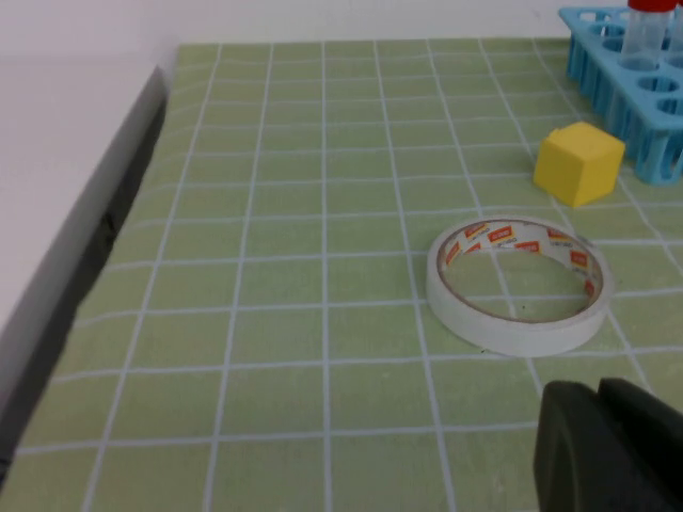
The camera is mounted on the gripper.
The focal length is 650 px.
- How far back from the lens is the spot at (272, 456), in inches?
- Estimated at 11.0 inches.
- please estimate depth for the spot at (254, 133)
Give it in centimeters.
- Roughly 50.4 centimeters from the viewpoint.
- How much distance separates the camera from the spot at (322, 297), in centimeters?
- Close to 35.5 centimeters.
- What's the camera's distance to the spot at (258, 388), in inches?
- It's 12.1 inches away.
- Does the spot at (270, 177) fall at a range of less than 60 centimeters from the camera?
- yes
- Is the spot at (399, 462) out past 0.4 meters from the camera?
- no
